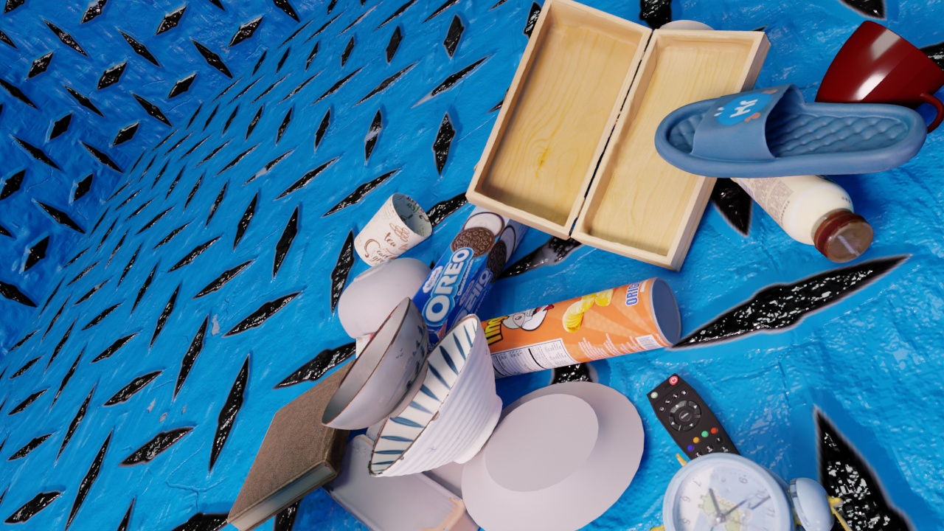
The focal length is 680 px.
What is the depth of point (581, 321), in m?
0.634
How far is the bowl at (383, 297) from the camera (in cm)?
87.3
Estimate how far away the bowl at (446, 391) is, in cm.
64.5
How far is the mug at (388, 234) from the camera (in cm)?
102.9
